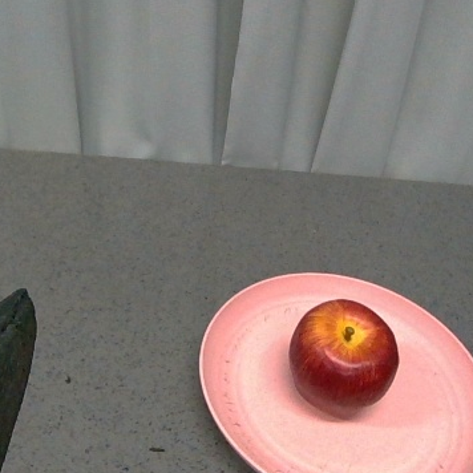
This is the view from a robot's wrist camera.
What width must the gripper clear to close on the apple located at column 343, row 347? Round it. 7 centimetres.
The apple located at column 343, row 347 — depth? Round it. 38 centimetres.
